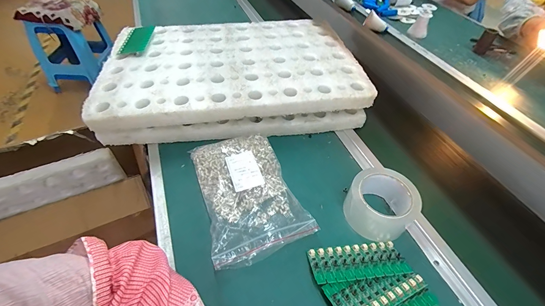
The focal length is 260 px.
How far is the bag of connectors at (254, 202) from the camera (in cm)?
45.1
